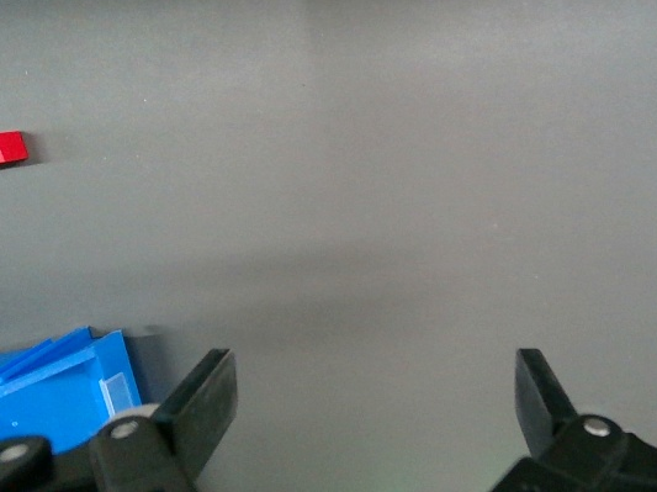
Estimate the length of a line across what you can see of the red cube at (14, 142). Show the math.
Physical span ~ 3.8 cm
Opposite edges: (14, 131), (14, 162)
Span in the image = 162 - 131 = 31 px
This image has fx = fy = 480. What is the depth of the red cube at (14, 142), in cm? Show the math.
Depth = focal length * physical span / span in the image = 480 * 3.8 / 31 = 58.8 cm
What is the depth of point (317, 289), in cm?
61.5
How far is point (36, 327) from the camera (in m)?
0.640
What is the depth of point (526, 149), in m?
0.573
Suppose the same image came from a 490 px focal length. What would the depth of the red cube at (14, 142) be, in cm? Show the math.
Depth = focal length * physical span / span in the image = 490 * 3.8 / 31 = 60.1 cm
